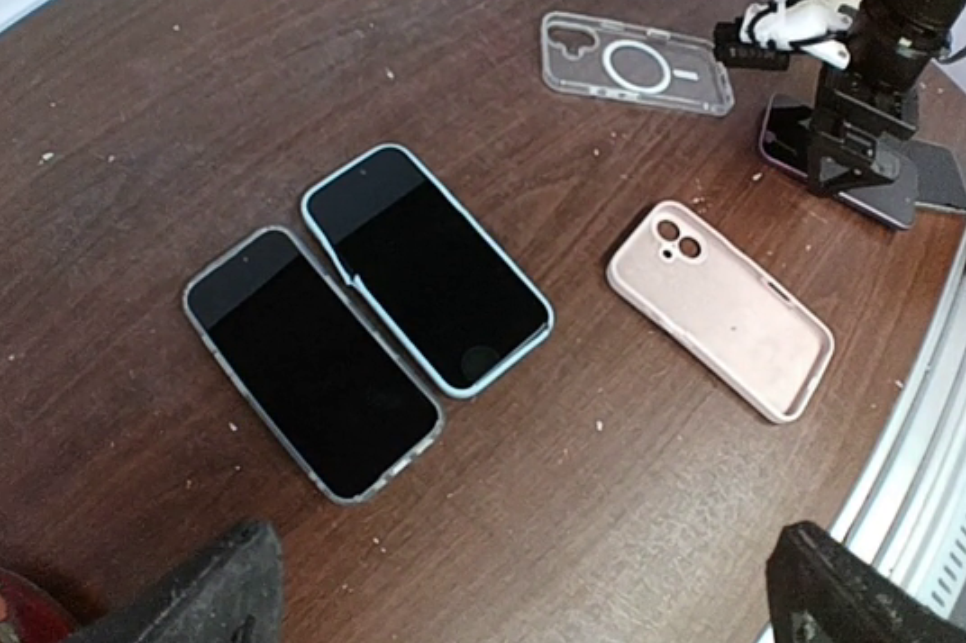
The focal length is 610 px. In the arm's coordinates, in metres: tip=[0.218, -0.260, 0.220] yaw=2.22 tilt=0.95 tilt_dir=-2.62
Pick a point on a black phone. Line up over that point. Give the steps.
Black phone: at (334, 393)
Going straight down, the gripper lands at: (451, 560)
Offset right in the picture ≈ -0.064 m
Offset up in the picture ≈ 0.080 m
Picture right, in the arm's axes = (cos(yaw), sin(yaw)) = (cos(2.22), sin(2.22)) = (-0.605, 0.797)
Picture up, in the arm's axes = (-sin(yaw), cos(yaw)) = (-0.797, -0.605)
Move = offset right · picture right + offset up · picture up = -0.064 · (-0.605, 0.797) + 0.080 · (-0.797, -0.605) = (-0.025, -0.099) m
Goal = tip + move = (0.218, -0.260) + (-0.025, -0.099) = (0.193, -0.359) m
Length of the move = √((-0.025)² + (-0.099)²) = 0.102 m
Already lined up (within 0.02 m)? 0.102 ≥ 0.02, so no
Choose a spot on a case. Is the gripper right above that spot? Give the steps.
Case: at (714, 299)
Going straight down, the gripper lands at: (451, 560)
Offset right in the picture ≈ 0.154 m
Offset up in the picture ≈ 0.154 m
Picture right, in the arm's axes = (cos(yaw), sin(yaw)) = (cos(2.22), sin(2.22)) = (-0.605, 0.797)
Picture up, in the arm's axes = (-sin(yaw), cos(yaw)) = (-0.797, -0.605)
Move = offset right · picture right + offset up · picture up = 0.154 · (-0.605, 0.797) + 0.154 · (-0.797, -0.605) = (-0.216, 0.030) m
Goal = tip + move = (0.218, -0.260) + (-0.216, 0.030) = (0.002, -0.230) m
Length of the move = √((-0.216)² + 0.030²) = 0.218 m
Lined up (within 0.02 m)? 0.218 ≥ 0.02, so no
